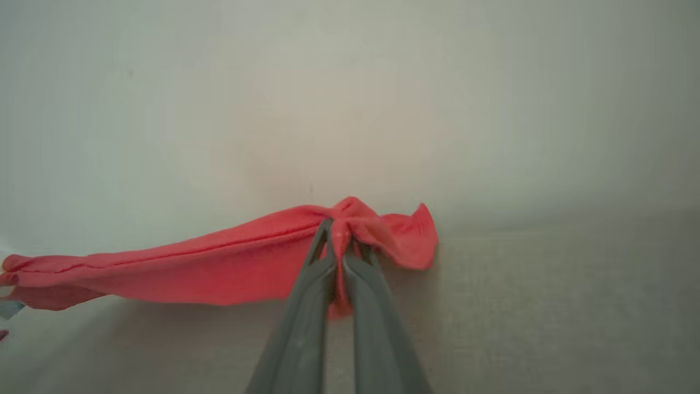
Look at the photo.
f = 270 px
**Question:** distance from camera to pixel (254, 212), in cm?
**Answer:** 47 cm

**Question:** From the camera's point of view, is pixel (607, 16) or pixel (401, 195) farther away?
**Answer:** pixel (401, 195)

**Question:** how far away is pixel (401, 195) from pixel (607, 16)
[cm]
**Answer:** 29 cm

